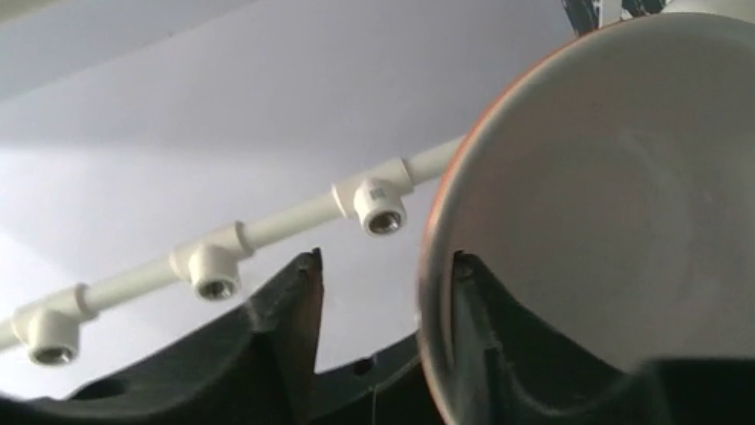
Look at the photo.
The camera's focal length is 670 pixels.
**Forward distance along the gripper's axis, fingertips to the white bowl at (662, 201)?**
1.1 in

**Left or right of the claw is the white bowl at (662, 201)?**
right

